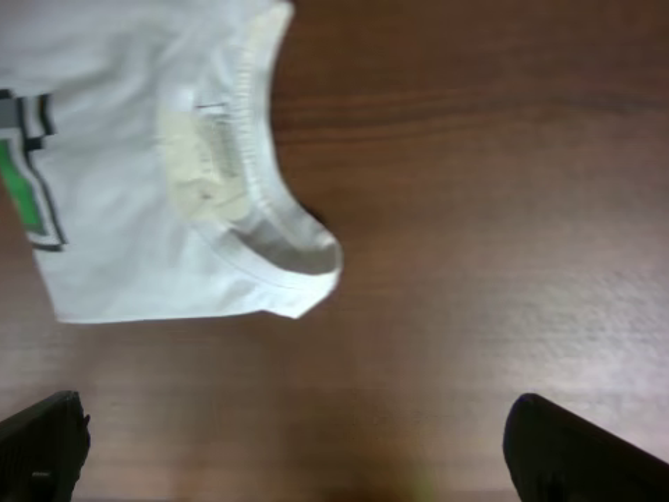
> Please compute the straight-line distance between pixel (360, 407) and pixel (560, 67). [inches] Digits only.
10.5
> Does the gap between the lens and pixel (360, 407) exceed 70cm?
no
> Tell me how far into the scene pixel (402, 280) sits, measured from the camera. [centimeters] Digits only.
31.9
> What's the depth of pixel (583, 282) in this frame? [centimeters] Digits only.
31.0
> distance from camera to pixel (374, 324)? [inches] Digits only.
13.0
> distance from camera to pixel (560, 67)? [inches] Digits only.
10.7
